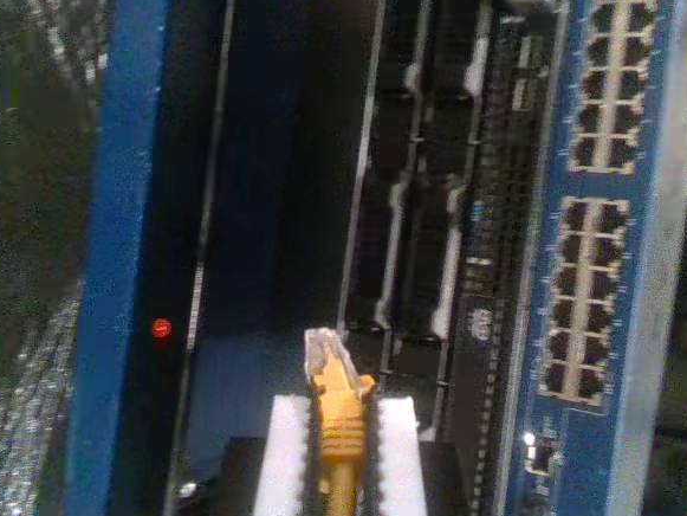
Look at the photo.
I'm wondering how far the surface at column 588, row 344 is from the surface at column 656, row 173. Report lengths in cm.
=> about 8cm
How far away from the viewer does the surface at column 606, row 85 sit (cm)?
=> about 30cm
Compute the depth of the surface at column 656, row 173 in camera coordinates. Report lengths in cm.
=> about 30cm
How much distance separates the camera from the surface at column 493, row 184 (cm)?
=> about 32cm
Can you tell how far the surface at column 63, row 84 is from the camera (cm)?
=> about 30cm
Find the distance between the surface at column 455, row 58 and the camera. Report lengths in cm.
=> about 32cm
What's the distance between the surface at column 516, row 438 and the surface at column 63, row 84 (cm)?
=> about 24cm
Give the 3D distance separating the surface at column 493, row 184 and the surface at column 455, row 58. Report lengths in cm.
=> about 6cm
